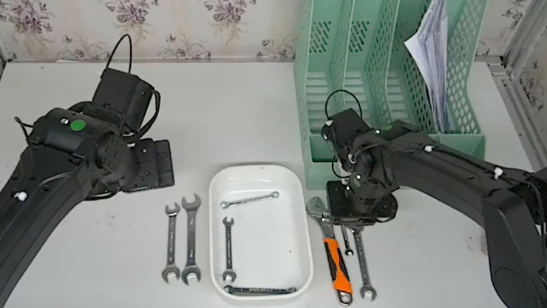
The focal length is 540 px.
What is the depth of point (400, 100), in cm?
115.9
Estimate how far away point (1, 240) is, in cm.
46.2
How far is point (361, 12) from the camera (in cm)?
108.6
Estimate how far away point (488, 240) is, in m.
0.53
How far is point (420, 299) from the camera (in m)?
0.89
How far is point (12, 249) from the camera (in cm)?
46.2
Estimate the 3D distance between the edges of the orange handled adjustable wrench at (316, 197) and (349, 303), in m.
0.19
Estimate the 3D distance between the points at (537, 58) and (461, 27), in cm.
25.4
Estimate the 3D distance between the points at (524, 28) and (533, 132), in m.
0.23
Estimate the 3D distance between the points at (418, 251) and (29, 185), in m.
0.69
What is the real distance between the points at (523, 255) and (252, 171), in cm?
52.6
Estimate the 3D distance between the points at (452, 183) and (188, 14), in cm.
73.6
